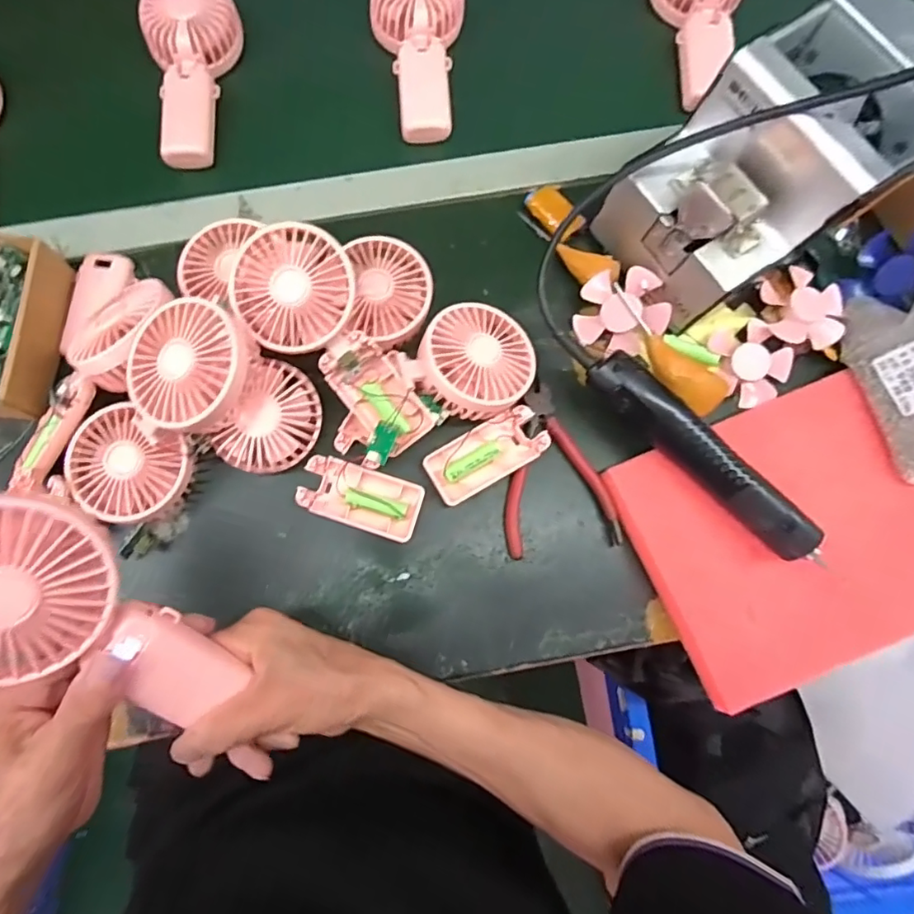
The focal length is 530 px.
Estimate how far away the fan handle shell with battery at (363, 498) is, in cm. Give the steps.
Edge pixels: (296, 488), (415, 527)
True size across the view ≈ 10.0 cm
Size in pixels = √((415 - 296)² + (527 - 488)²) = 125 px
Depth = focal length × true size / size in pixels = 530 × 10.0 / 125 = 42.4 cm
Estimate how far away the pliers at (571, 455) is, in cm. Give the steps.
Edge pixels: (538, 381), (620, 545)
True size across the view ≈ 15.1 cm
Size in pixels = √((620 - 538)² + (545 - 381)²) = 183 px
Depth = focal length × true size / size in pixels = 530 × 15.1 / 183 = 43.7 cm
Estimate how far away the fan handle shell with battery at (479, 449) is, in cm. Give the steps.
Edge pixels: (437, 491), (544, 430)
True size across the view ≈ 10.0 cm
Size in pixels = √((544 - 437)² + (491 - 430)²) = 123 px
Depth = focal length × true size / size in pixels = 530 × 10.0 / 123 = 43.1 cm
